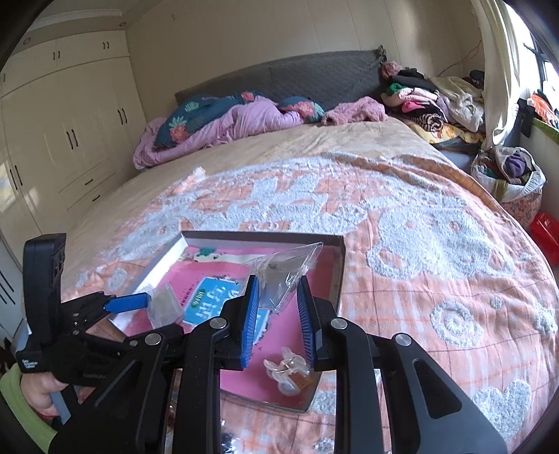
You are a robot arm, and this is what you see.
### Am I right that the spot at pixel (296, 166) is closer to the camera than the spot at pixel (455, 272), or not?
No

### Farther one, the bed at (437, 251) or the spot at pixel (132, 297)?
The bed at (437, 251)

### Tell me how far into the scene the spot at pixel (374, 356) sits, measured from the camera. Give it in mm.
61 millimeters

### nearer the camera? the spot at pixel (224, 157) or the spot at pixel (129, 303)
The spot at pixel (129, 303)

